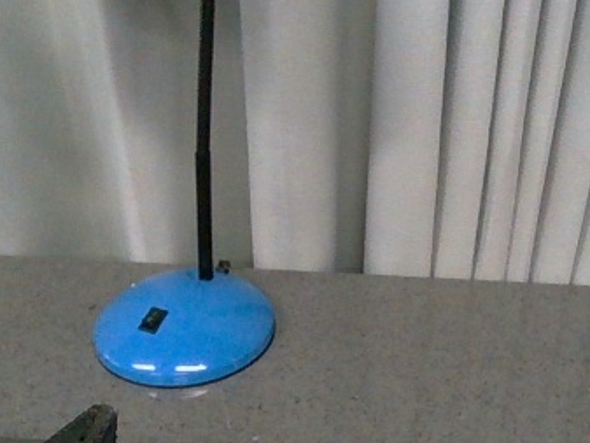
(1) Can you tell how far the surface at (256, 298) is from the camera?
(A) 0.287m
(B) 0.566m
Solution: (B) 0.566m
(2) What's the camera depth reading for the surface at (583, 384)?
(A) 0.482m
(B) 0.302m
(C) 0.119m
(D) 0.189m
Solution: (A) 0.482m
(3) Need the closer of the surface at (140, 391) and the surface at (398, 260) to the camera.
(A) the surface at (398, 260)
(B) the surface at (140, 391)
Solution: (B) the surface at (140, 391)
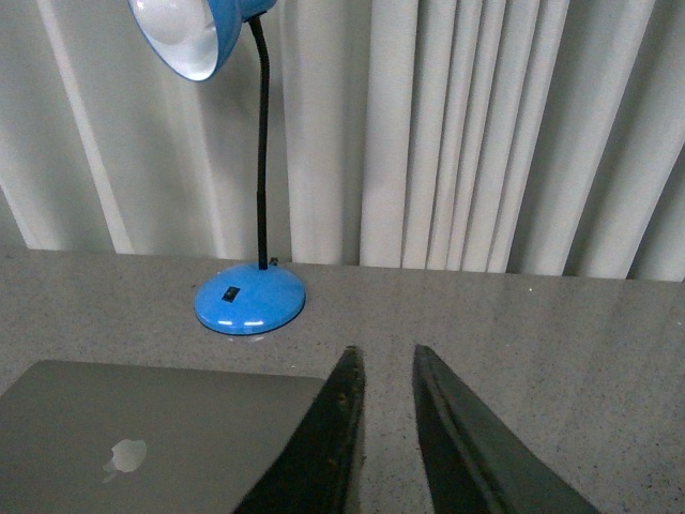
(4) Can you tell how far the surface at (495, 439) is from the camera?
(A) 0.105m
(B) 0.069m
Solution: (B) 0.069m
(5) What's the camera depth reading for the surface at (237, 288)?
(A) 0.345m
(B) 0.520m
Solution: (B) 0.520m
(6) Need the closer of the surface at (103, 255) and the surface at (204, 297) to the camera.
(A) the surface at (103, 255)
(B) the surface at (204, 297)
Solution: (B) the surface at (204, 297)
